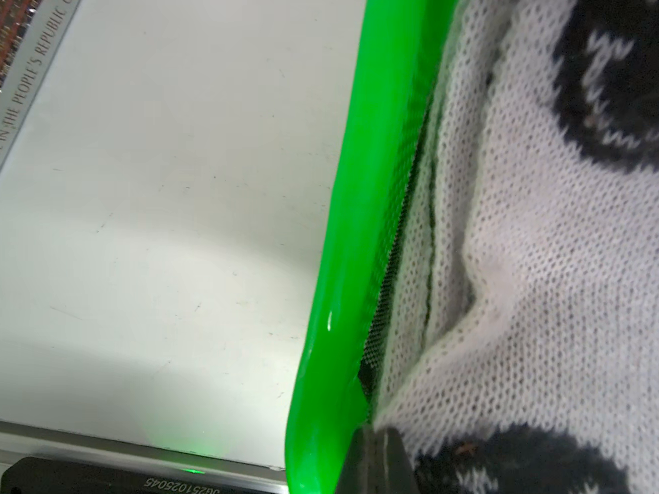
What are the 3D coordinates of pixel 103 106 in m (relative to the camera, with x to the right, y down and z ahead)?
(-0.119, -0.071, 0.204)

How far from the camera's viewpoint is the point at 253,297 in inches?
8.12

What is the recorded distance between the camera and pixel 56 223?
21.4cm

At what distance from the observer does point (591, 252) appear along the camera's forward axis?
8.7 centimetres

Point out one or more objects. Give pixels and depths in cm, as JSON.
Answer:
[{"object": "black base plate", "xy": [154, 486], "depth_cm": 22.1}]

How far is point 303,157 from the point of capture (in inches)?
7.63

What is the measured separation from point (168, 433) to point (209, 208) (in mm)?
133

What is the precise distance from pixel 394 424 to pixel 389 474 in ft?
0.06

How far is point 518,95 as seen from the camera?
84mm

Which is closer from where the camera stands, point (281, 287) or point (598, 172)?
point (598, 172)

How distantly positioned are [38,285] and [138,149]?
94mm

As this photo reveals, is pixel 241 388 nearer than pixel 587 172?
No

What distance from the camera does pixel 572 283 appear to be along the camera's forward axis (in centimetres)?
8.9

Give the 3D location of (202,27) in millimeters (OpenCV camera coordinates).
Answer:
(-65, -109, 193)

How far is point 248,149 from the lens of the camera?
0.646 ft

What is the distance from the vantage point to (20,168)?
213 mm

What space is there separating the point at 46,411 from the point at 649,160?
1.039 ft
